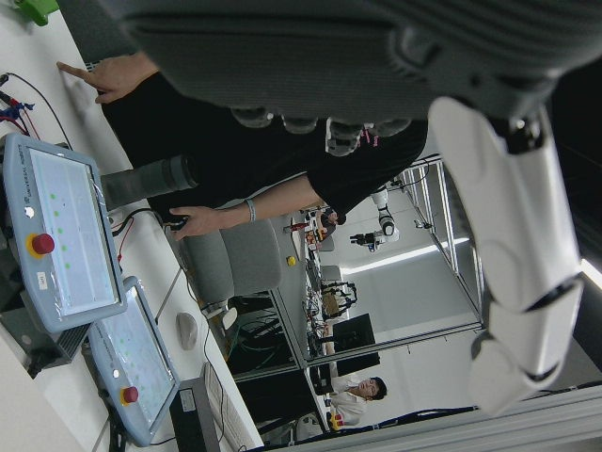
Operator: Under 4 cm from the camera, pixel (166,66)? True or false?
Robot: False
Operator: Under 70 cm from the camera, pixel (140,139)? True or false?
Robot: False
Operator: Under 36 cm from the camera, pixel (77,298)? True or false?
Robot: False
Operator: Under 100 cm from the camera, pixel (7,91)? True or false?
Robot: True
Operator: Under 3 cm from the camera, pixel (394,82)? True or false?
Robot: False
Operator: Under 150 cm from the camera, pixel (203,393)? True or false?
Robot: True
